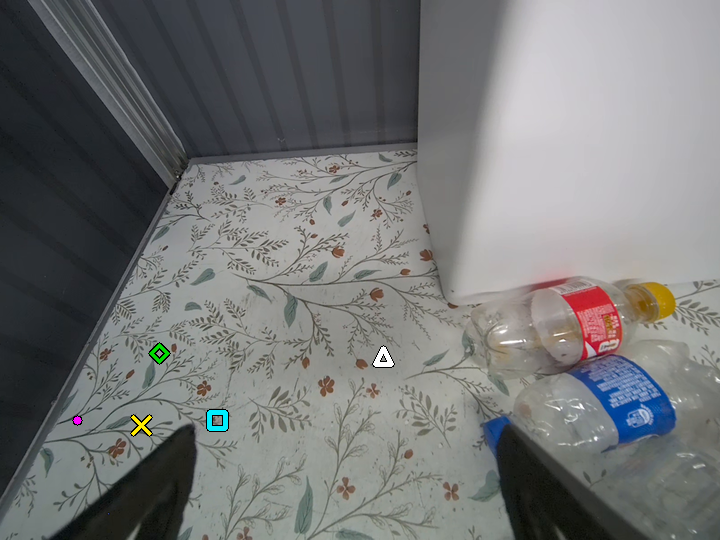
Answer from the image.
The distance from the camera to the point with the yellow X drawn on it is 11 inches.
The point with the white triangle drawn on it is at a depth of 12 inches.
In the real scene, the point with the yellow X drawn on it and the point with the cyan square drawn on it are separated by 3 inches, point to point.
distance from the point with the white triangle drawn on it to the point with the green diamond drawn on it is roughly 10 inches
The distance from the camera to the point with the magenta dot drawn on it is 12 inches.
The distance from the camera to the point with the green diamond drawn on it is 13 inches.
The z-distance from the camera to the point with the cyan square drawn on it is 11 inches.
